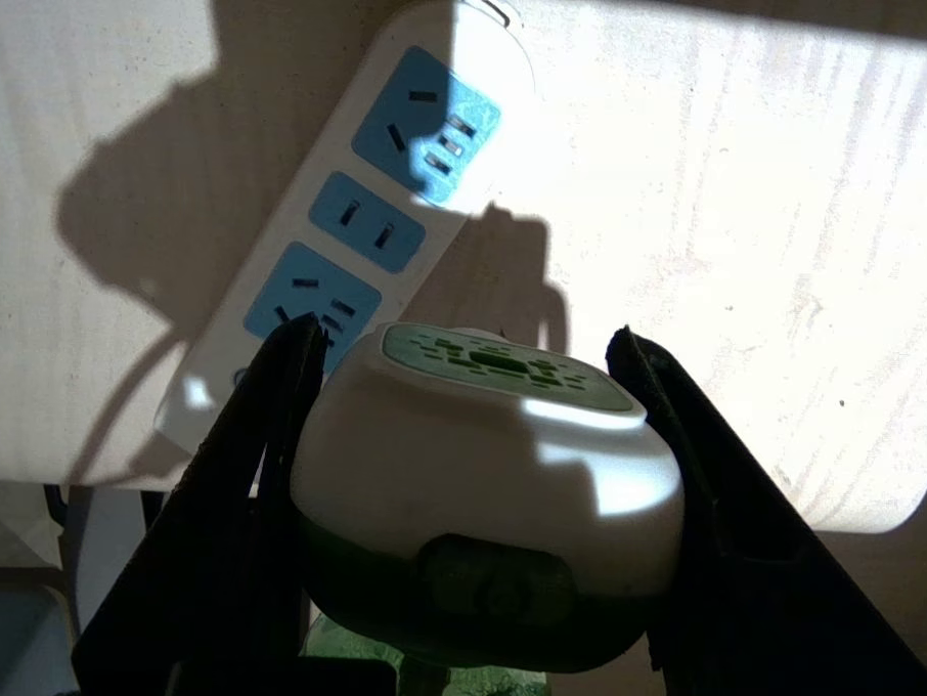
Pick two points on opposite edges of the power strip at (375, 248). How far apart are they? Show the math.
Real size ≈ 5.2 cm
Edges: (284, 194), (425, 279)
Size in the image = sqrt((425 - 284)^2 + (279 - 194)^2) = 165 px
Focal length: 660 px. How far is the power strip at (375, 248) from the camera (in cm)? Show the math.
Distance = focal length * real size / size in the image = 660 * 5.2 / 165 = 20.8 cm
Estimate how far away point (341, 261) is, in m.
0.216
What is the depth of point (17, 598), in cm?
117.9
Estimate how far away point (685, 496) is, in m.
0.084
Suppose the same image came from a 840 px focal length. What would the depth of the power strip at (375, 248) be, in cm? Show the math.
Distance = focal length * real size / size in the image = 840 * 5.2 / 165 = 26.5 cm
